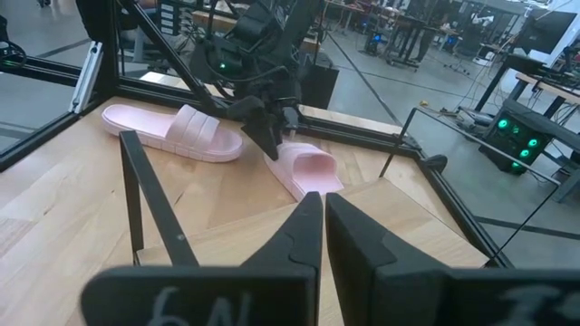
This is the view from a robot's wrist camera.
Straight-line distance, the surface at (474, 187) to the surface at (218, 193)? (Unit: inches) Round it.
around 106 in
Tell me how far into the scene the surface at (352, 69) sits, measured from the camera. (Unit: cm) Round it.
around 428 cm
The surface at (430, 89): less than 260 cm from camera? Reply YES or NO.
NO
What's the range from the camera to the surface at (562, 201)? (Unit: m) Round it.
around 2.69 m
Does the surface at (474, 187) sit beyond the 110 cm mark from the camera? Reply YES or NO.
YES
